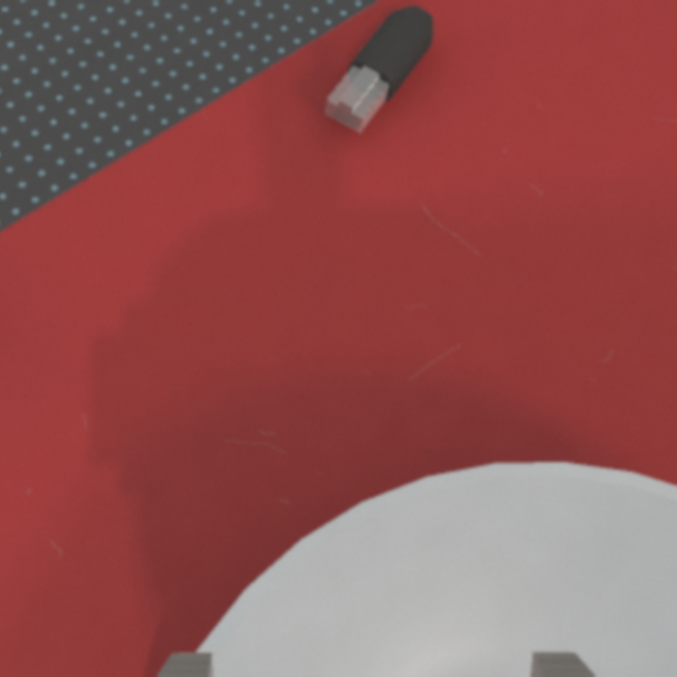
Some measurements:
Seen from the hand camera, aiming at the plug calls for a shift up.
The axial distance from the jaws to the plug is 18.0 centimeters.
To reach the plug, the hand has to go right.
